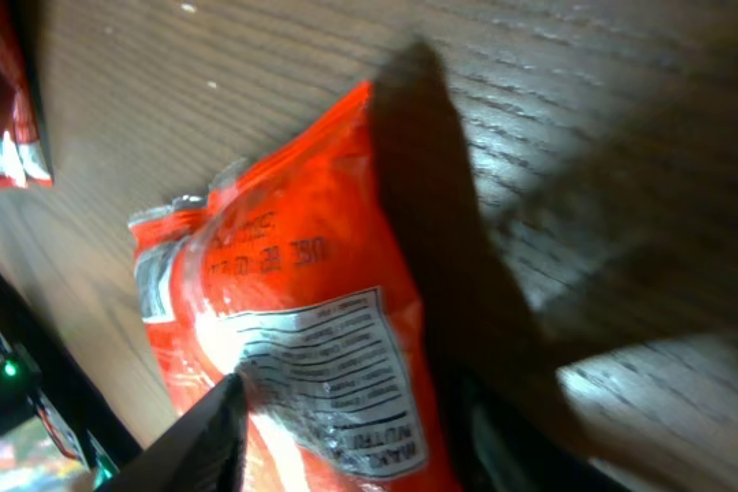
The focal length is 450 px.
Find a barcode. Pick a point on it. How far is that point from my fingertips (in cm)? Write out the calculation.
Where the fingertips would meet: at (342, 407), depth ≈ 9.5 cm
Barcode: at (153, 265), depth ≈ 12.3 cm
Forward = object depth − fingertip depth = 12.3 − 9.5 = 2.8 cm
Right of the fingertips ≈ -5.2 cm
Down from the fingertips ≈ -2.9 cm
Distance = √(forward² + right² + down²) = √(2.8² + (-5.2)² + (-2.9)²) = 6.6 cm
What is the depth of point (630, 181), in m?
0.058
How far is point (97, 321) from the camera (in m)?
0.274
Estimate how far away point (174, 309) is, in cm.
10.8
